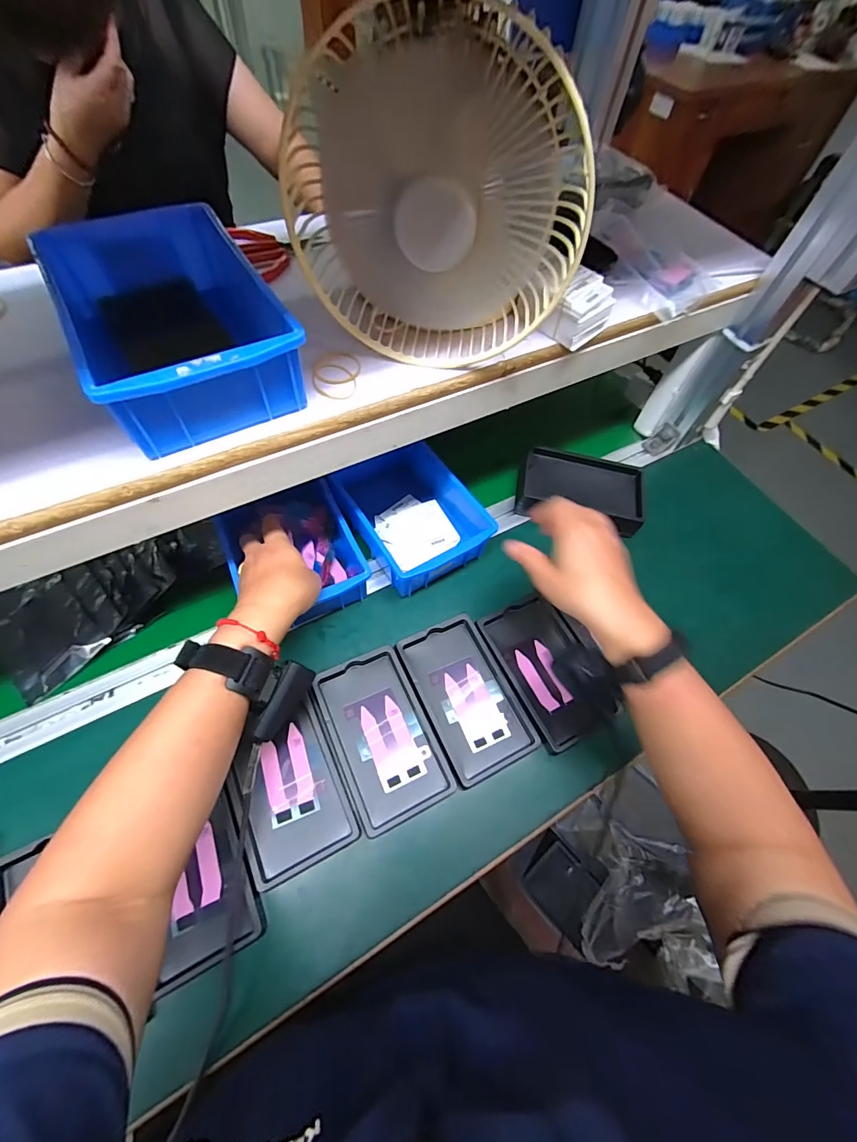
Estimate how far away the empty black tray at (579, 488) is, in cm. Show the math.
Opposite edges: (517, 479), (643, 506)
Real span ≈ 17.4 cm
Apparent span = √((643 − 517)² + (506 − 479)²) = 129 px
Focal length ≈ 440 px
Distance = focal length × real span / apparent span = 440 × 17.4 / 129 = 59.3 cm
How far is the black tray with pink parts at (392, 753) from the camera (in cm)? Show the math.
Opposite edges: (350, 663), (413, 815)
Real span ≈ 16.6 cm
Apparent span = √((413 − 350)² + (815 − 663)²) = 165 px
Distance = focal length × real span / apparent span = 440 × 16.6 / 165 = 44.3 cm
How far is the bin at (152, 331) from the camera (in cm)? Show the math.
Opposite edges: (140, 211), (217, 439)
Real span ≈ 18.2 cm
Apparent span = √((217 − 140)² + (439 − 211)²) = 241 px
Distance = focal length × real span / apparent span = 440 × 18.2 / 241 = 33.2 cm
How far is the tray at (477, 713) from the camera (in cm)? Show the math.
Opposite edges: (432, 629), (501, 768)
Real span ≈ 16.5 cm
Apparent span = √((501 − 432)² + (768 − 629)²) = 155 px
Distance = focal length × real span / apparent span = 440 × 16.5 / 155 = 46.8 cm
